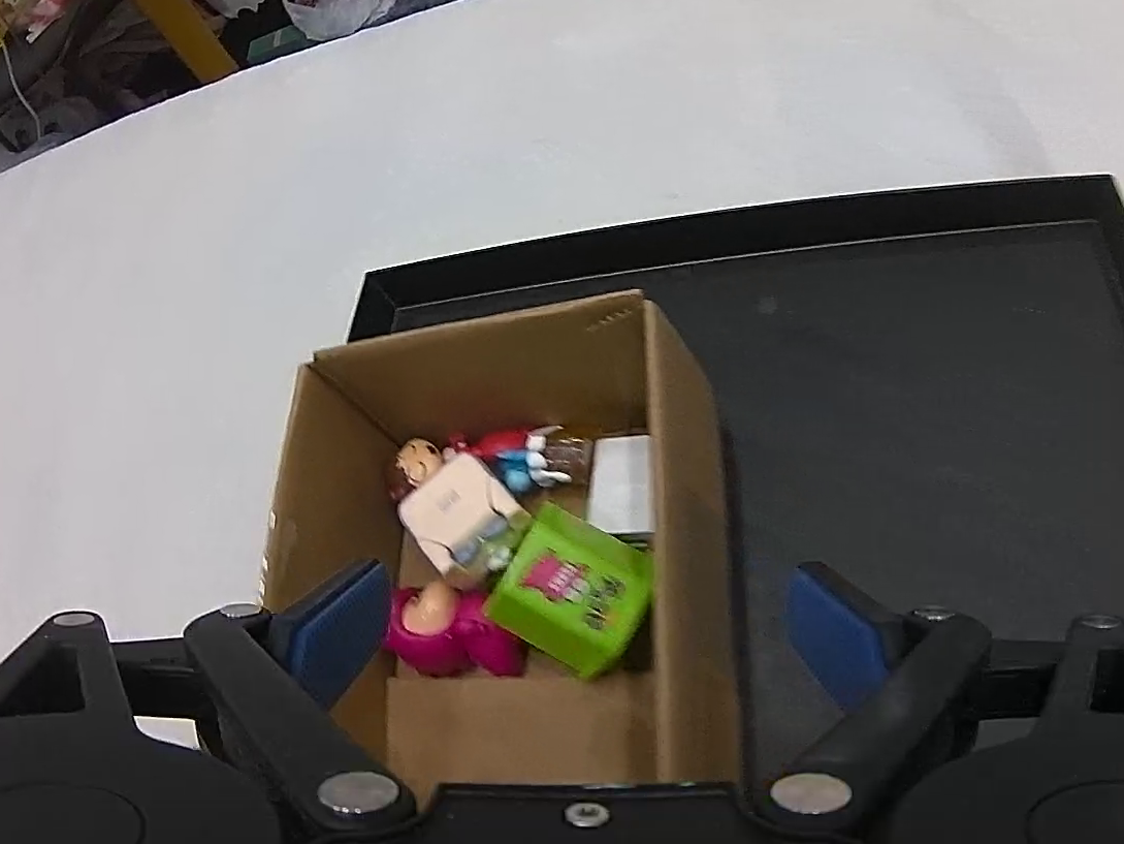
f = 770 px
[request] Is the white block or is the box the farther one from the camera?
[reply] Comparing how far the white block and the box are from the camera, the farther is the white block.
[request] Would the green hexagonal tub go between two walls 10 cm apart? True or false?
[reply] True.
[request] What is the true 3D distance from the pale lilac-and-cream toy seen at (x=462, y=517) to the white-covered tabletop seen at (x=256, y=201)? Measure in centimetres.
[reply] Going straight from the pale lilac-and-cream toy to the white-covered tabletop covers 37.7 cm.
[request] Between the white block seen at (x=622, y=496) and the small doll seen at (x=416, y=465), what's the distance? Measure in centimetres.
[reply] distance from the white block to the small doll is roughly 9.5 cm
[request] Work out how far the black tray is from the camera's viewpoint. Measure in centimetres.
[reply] The depth at the black tray is 31.9 cm.
